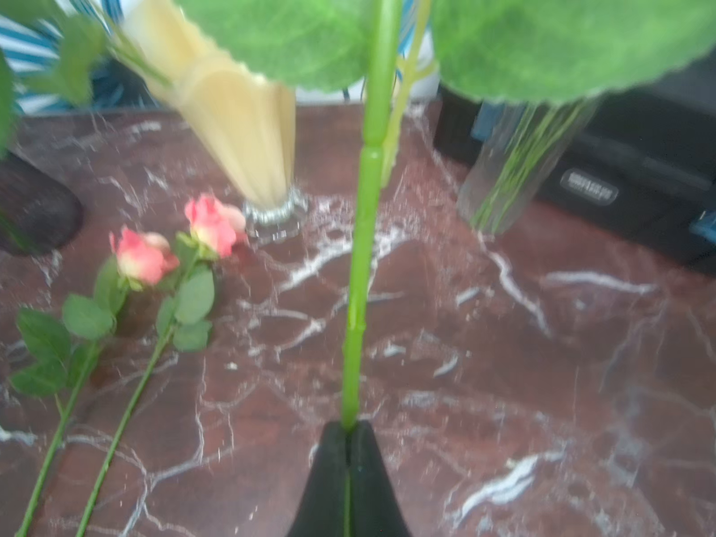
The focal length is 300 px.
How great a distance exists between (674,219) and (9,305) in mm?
795

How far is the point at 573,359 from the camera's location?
0.354 meters

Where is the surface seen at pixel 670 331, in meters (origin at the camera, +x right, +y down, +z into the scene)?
(0.365, 0.069, 0.373)

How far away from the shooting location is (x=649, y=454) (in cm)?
31.8

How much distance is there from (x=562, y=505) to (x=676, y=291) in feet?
0.944

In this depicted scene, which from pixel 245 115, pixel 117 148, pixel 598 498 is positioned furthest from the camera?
pixel 117 148

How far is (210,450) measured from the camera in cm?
29.9

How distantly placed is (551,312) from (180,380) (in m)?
0.436

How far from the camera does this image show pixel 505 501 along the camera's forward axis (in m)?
0.295

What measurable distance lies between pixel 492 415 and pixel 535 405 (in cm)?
4.9

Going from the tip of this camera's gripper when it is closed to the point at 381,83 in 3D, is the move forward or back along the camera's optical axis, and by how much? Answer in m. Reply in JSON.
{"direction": "back", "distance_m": 0.041}

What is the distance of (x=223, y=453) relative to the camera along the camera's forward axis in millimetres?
298

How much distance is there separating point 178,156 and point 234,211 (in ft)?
0.587

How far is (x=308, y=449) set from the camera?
0.304 metres

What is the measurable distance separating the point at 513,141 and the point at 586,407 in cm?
27.1

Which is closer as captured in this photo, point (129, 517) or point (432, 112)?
point (129, 517)

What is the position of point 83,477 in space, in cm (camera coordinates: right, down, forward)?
(-26.9, 19.0, 28.4)

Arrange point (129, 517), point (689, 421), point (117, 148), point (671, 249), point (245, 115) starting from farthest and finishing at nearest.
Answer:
point (117, 148)
point (671, 249)
point (689, 421)
point (129, 517)
point (245, 115)

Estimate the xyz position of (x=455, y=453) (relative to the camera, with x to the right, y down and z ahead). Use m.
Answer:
(0.097, 0.173, 0.309)

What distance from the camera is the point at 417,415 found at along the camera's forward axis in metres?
0.321

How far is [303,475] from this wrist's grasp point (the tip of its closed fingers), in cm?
24.8

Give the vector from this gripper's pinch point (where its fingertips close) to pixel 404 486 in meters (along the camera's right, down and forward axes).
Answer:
(0.048, 0.146, 0.199)

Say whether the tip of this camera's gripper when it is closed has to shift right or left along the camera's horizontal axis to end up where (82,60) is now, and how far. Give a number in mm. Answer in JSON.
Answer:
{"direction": "left", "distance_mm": 123}

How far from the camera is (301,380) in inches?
13.01

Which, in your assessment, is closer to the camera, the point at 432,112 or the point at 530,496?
the point at 530,496

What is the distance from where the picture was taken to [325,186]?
17.50 inches
